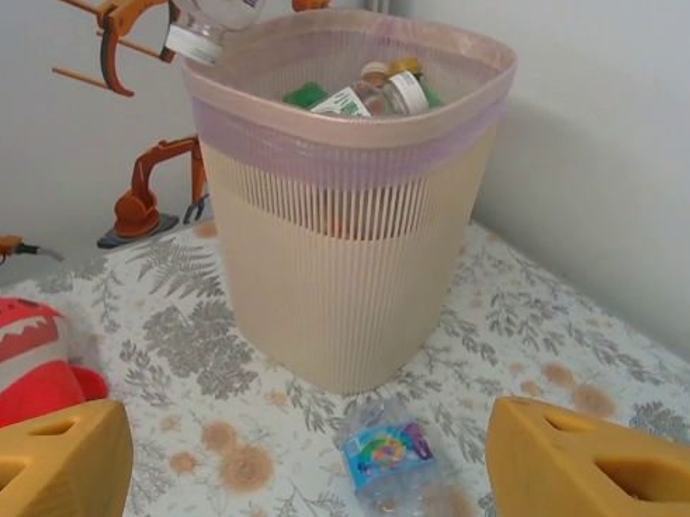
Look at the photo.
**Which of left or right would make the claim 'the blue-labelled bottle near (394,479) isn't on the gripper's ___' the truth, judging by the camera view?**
Left

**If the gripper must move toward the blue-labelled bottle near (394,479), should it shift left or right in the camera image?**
Right

